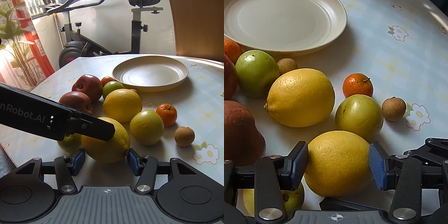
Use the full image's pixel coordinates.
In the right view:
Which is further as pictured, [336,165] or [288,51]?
[288,51]

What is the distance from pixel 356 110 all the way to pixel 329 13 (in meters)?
0.194

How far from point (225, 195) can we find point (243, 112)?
0.309ft

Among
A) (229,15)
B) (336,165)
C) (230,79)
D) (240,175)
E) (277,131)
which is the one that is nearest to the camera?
(240,175)

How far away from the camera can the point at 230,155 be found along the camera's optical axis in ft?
0.467

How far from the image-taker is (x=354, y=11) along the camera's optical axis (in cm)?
37.1

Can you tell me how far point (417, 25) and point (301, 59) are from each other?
0.270 metres

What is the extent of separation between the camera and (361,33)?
339 millimetres

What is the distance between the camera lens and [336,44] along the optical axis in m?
0.309

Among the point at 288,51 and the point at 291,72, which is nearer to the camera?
the point at 291,72

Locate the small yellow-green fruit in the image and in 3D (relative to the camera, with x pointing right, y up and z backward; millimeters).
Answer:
(358, 116), at (21, -4, -205)

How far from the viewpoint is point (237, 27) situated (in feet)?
0.888

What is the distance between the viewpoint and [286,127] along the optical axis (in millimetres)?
223

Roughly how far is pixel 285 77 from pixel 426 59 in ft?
0.853

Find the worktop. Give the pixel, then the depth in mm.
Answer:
(403, 70), 321 mm

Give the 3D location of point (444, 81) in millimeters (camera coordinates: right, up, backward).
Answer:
(176, 47, -338)

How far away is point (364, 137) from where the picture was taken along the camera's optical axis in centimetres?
21.0

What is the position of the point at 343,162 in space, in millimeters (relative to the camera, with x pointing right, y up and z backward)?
(5, -34, -148)

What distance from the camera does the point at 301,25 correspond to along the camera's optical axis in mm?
305
